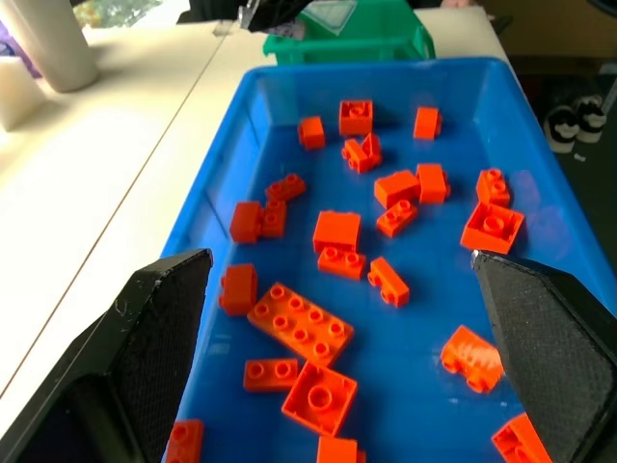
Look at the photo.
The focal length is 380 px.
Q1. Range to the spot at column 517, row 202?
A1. By my estimate, the spot at column 517, row 202 is 25.7 cm from the camera.

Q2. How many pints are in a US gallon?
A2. There are 8 US pints in a US gallon.

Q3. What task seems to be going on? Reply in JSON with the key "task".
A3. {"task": "picking up toy bricks from a bin"}

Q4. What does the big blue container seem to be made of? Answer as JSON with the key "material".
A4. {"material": "plastic"}

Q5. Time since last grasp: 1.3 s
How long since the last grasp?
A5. The last grasp was 1.3 s ago.

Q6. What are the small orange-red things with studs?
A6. Toy building bricks

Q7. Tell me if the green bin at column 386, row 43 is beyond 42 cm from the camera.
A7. No

